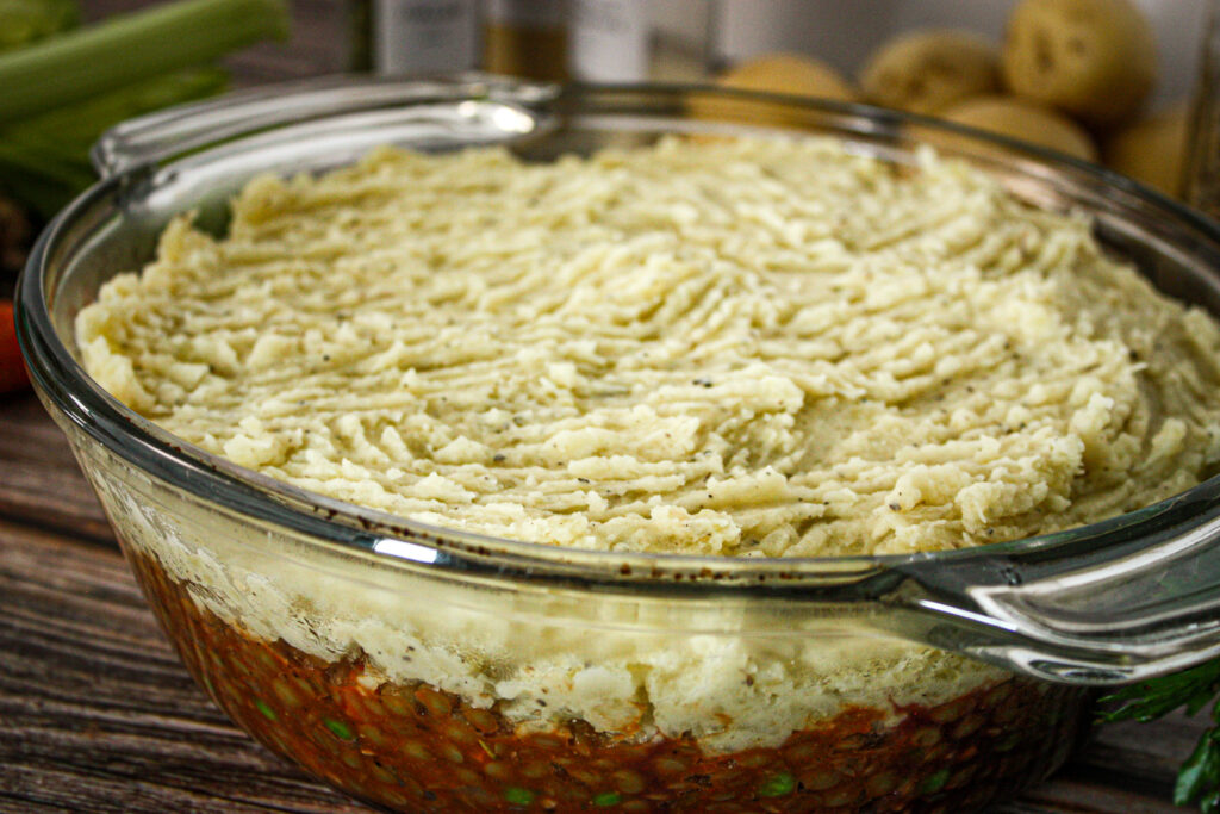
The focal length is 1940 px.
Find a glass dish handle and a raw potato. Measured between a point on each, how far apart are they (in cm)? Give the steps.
Glass dish handle: at (287, 110), depth ~ 53.2 cm
Raw potato: at (1022, 123), depth ~ 63.1 cm
Gap across the image ~ 22.3 cm
Depth gap = 63.1 - 53.2 = 9.9 cm
Straight-line distance = sqrt(gap across the image**2 + depth gap**2) = sqrt(22.3**2 + 9.9**2) = 24.4 cm
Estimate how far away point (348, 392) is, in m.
0.43
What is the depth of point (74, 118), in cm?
61.9
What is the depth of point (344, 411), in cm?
42.5
